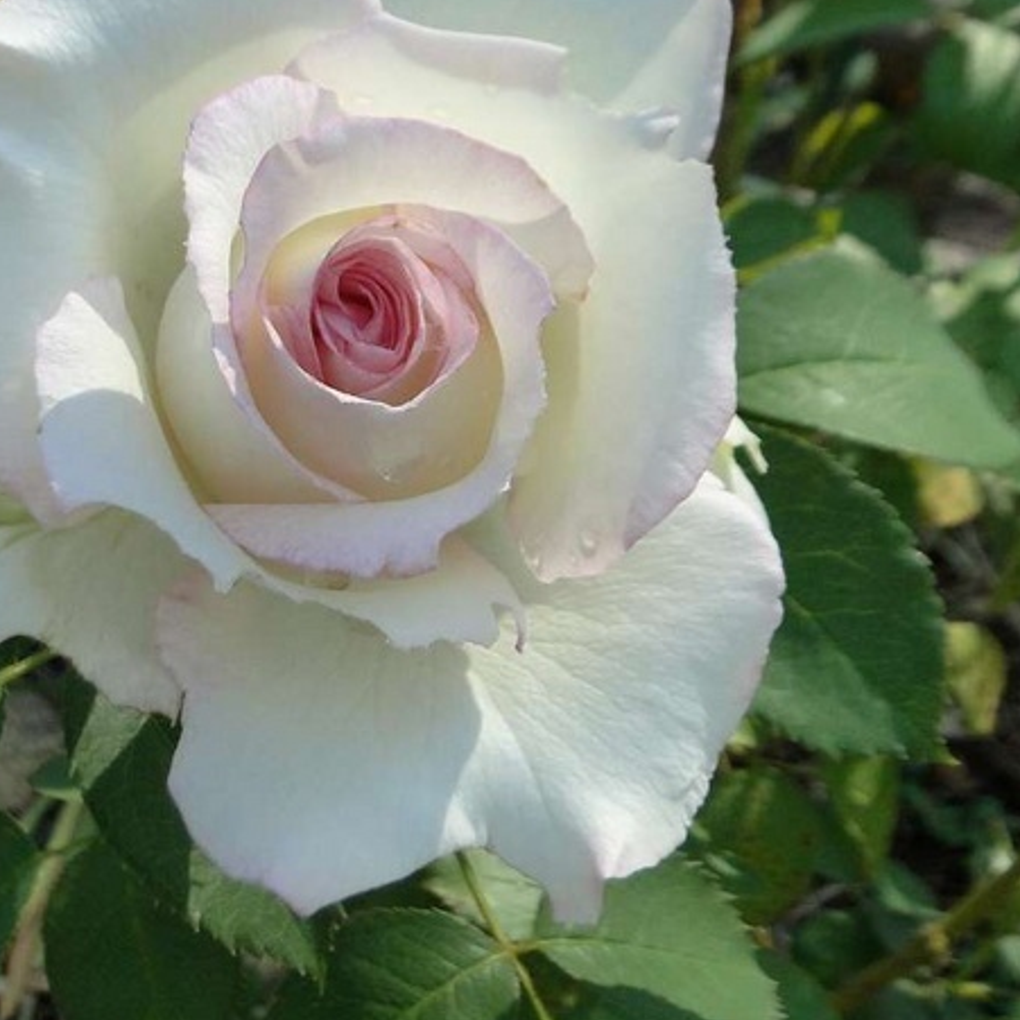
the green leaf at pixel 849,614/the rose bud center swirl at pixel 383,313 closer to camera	The rose bud center swirl.
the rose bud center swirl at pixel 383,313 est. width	2 centimetres.
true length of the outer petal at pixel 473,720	6 centimetres.
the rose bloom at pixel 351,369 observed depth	23 centimetres.
